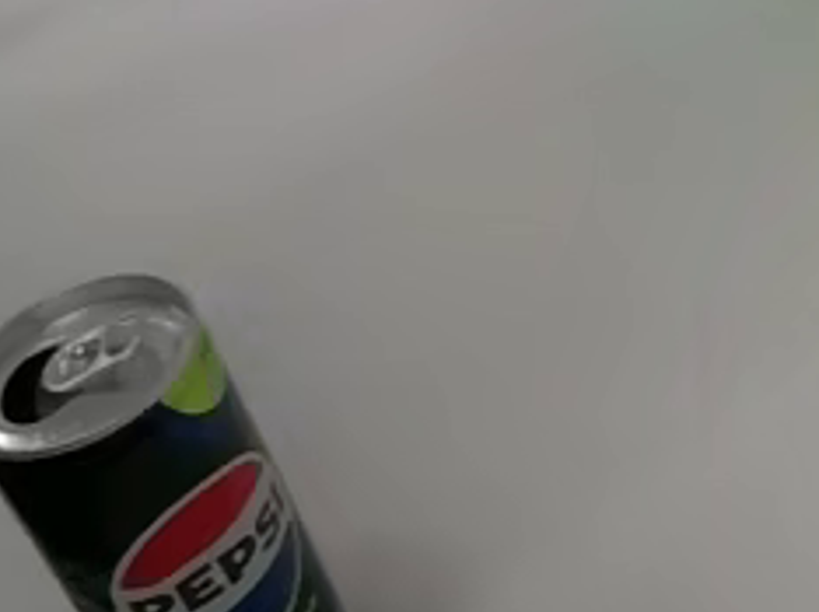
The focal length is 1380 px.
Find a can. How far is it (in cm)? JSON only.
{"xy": [159, 512], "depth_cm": 27.1}
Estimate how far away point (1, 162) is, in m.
0.583
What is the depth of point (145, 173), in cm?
54.3
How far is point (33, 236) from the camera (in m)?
0.526
